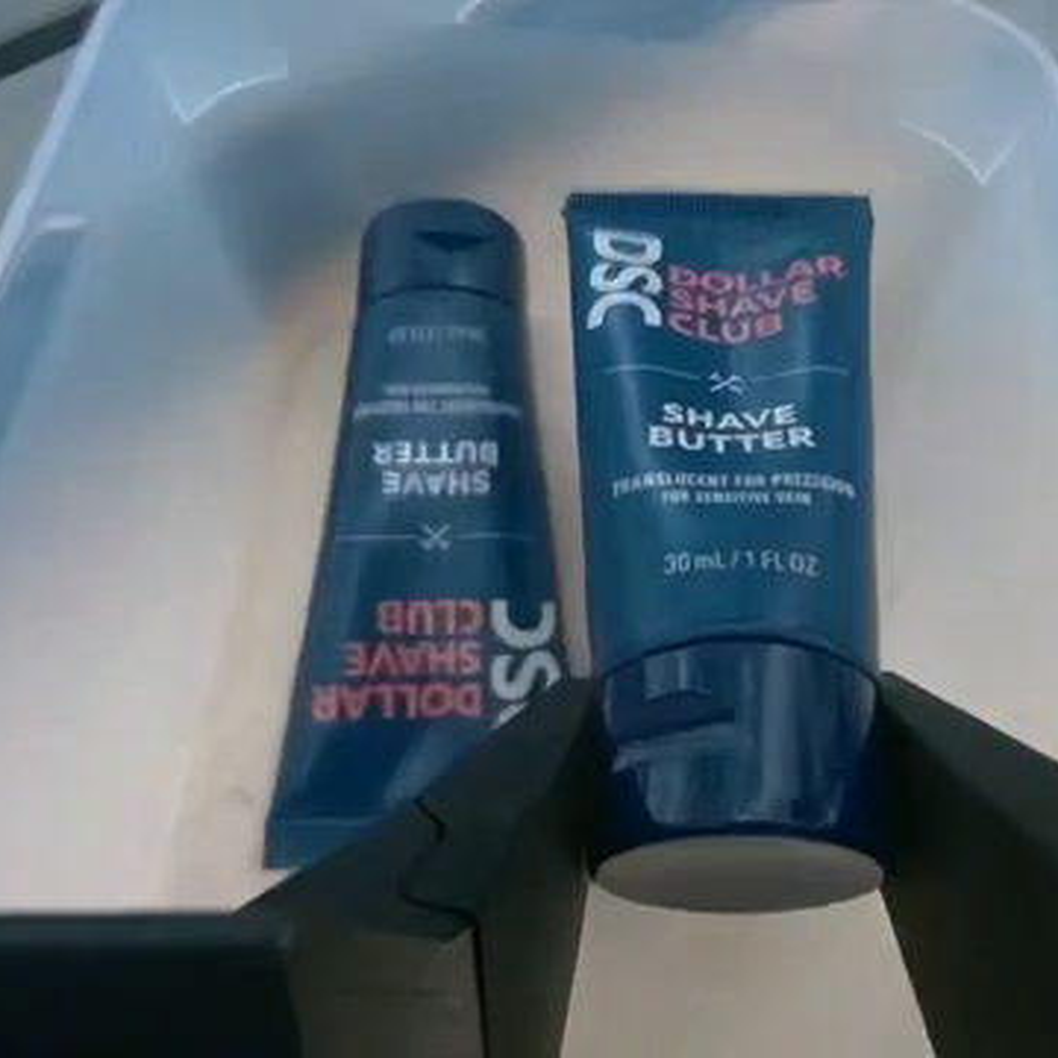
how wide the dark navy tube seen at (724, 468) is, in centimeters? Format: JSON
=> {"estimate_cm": 2.9}
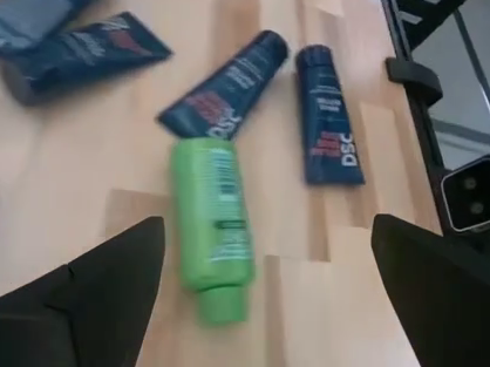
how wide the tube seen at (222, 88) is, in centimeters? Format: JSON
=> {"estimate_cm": 3.6}
